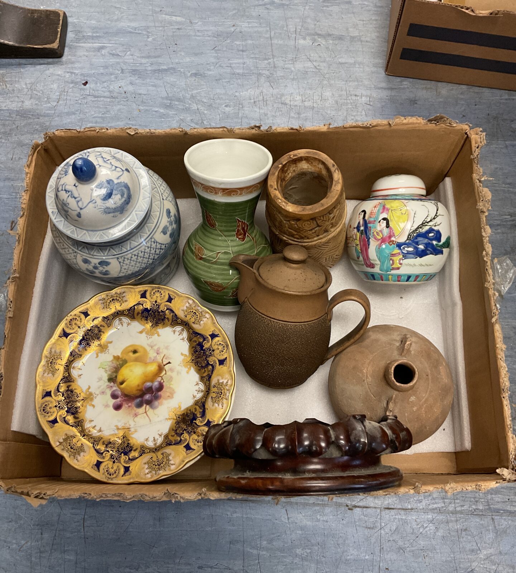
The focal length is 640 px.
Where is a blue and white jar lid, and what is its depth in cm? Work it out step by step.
Location: (99, 195)
Opposite edges: (48, 211), (149, 178)
Apparent span = √((149 − 48)² + (211 − 178)²) = 106 px
Actual span ≈ 11.7 cm
Distance = focal length × actual span ÷ apparent span = 640 × 11.7 ÷ 106 = 70.6 cm
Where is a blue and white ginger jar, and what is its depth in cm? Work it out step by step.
Location: (113, 218)
Opposite edges: (64, 162), (168, 280)
Apparent span = √((168 − 64)² + (280 − 162)²) = 157 px
Actual span ≈ 17.9 cm
Distance = focal length × actual span ÷ apparent span = 640 × 17.9 ÷ 157 = 73.0 cm
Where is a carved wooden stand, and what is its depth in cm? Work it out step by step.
Location: (308, 456)
Opposite edges: (206, 454), (411, 444)
Apparent span = √((411 − 206)² + (454 − 444)²) = 205 px
Actual span ≈ 19.1 cm
Distance = focal length × actual span ÷ apparent span = 640 × 19.1 ÷ 205 = 59.6 cm
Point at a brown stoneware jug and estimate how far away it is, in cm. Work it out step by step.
Location: (288, 316)
Opposite edges: (288, 246), (289, 387)
Apparent span = √((289 − 288)² + (387 − 246)²) = 141 px
Actual span ≈ 16.0 cm
Distance = focal length × actual span ÷ apparent span = 640 × 16.0 ÷ 141 = 72.6 cm
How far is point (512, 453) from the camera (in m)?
0.689
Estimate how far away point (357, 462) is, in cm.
60.2
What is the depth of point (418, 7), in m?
0.882
